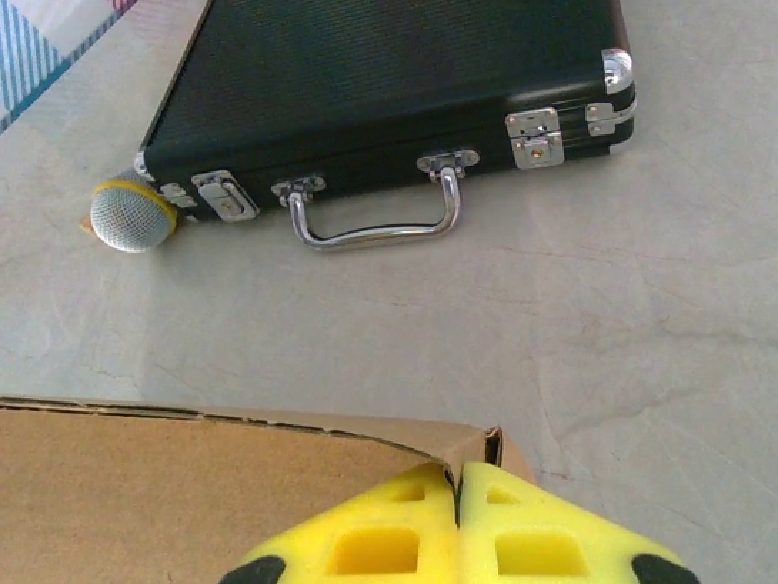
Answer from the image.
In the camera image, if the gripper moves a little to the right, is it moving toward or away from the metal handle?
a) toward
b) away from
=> b
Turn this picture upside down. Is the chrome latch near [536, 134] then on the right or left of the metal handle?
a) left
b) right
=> a
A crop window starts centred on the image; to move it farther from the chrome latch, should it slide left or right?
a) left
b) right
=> a
